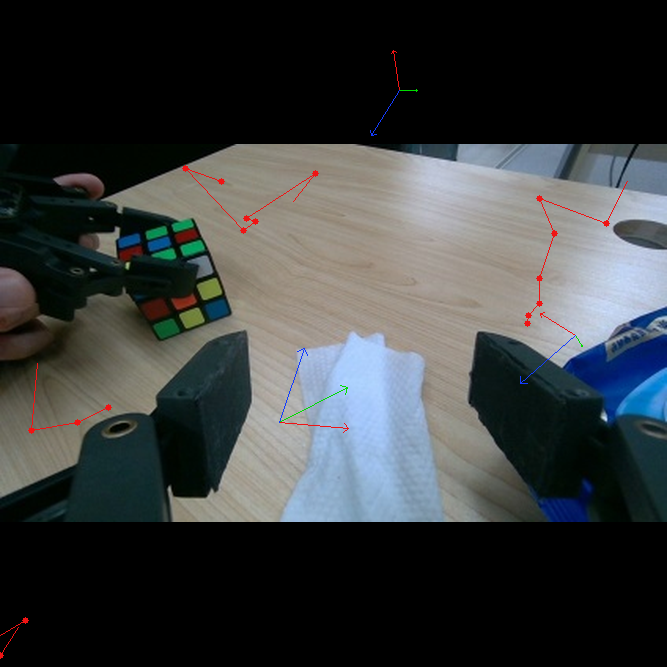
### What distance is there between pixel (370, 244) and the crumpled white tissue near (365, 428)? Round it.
7 in

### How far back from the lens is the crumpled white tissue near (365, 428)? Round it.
7 in

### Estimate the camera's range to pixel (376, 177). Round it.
16 in

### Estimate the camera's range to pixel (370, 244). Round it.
12 in

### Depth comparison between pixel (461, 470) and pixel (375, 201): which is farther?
Pixel (375, 201)

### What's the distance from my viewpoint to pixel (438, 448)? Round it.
7 in

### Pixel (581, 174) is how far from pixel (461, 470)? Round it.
62 in

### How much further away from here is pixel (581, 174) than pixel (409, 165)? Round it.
33 in

